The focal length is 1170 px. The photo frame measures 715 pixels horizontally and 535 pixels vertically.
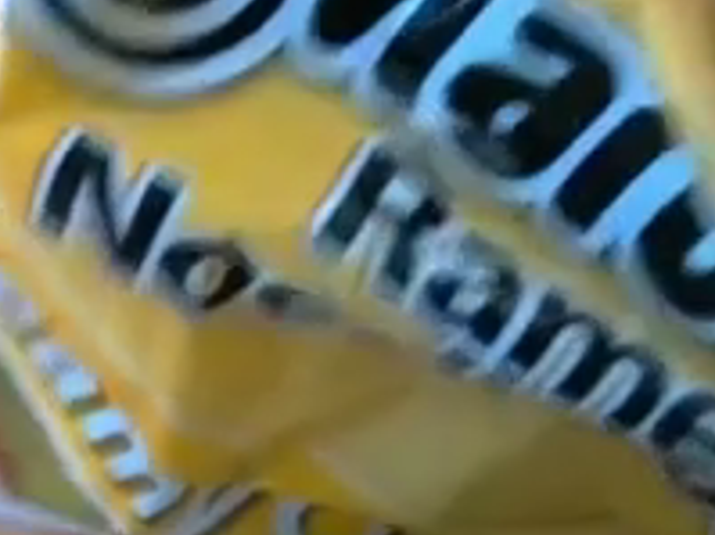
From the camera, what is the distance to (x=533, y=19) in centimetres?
7.0

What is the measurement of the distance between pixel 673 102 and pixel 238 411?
0.111ft

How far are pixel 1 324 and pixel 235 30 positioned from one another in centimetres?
2.9

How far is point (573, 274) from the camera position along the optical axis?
0.243 ft

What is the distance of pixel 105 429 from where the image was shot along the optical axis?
3.36 inches

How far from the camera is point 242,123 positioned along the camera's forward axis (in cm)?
7.1

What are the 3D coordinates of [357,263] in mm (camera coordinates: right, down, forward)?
(0, 0, 74)

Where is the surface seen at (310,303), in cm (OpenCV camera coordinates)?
(-0.3, 0.2, 7.6)

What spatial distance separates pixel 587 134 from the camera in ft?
0.234

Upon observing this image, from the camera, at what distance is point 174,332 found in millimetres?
78

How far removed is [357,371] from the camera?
0.259ft

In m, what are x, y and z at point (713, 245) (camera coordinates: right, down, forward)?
(0.020, -0.001, 0.073)

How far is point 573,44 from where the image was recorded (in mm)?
70

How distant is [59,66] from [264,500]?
0.037 metres

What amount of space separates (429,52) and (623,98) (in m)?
0.011

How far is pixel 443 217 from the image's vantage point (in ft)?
0.238
